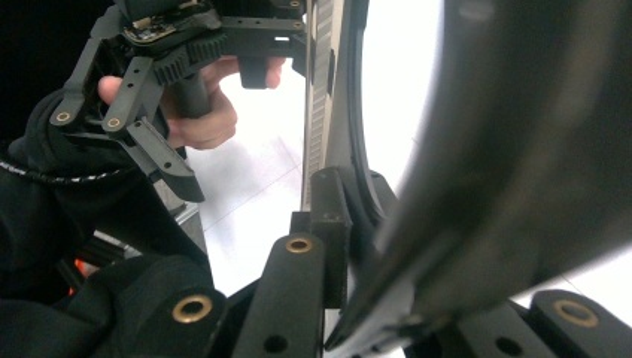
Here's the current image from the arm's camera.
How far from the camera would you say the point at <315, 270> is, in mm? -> about 63 millimeters
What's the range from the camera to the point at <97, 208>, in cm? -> about 28.9 centimeters
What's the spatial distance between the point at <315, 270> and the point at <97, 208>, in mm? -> about 299 millimeters
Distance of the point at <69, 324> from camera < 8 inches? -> nope
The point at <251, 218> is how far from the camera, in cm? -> about 29.2 centimeters
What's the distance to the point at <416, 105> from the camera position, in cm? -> about 28.0 centimeters
